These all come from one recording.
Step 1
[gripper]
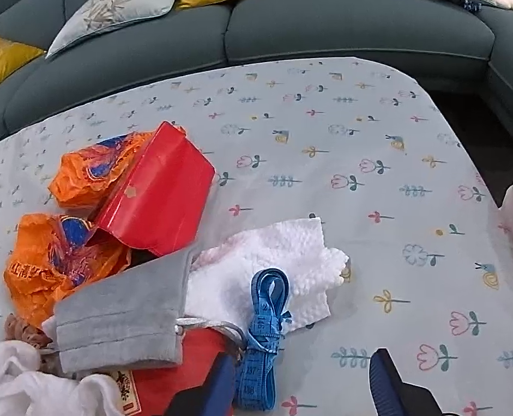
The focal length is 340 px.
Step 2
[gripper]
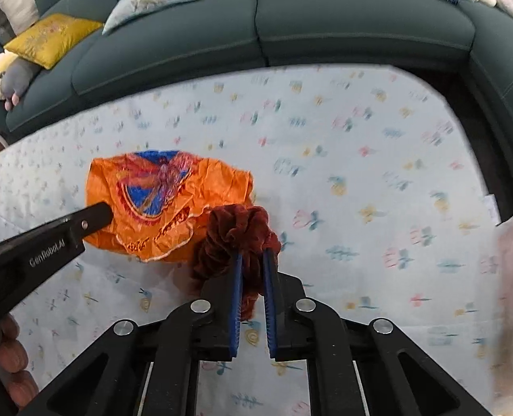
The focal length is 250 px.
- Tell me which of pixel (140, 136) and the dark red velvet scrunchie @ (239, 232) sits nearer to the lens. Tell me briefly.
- The dark red velvet scrunchie @ (239, 232), it seems.
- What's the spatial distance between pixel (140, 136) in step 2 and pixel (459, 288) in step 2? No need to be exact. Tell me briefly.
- Straight line: 374 mm.
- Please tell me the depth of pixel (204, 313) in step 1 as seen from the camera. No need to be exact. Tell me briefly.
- The depth is 151 mm.
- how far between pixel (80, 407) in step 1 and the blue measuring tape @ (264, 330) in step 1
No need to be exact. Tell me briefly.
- Close to 97 mm.
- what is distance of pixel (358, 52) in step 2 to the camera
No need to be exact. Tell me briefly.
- Somewhere near 576 mm.
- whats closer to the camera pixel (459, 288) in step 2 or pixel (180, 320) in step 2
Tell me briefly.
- Pixel (180, 320) in step 2.
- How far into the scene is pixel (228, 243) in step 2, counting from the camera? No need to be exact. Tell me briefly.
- Approximately 125 mm.
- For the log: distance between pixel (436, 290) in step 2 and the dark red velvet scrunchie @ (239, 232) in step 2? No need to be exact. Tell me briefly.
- That's roughly 159 mm.
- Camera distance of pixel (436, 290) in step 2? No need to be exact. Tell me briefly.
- 150 mm, roughly.
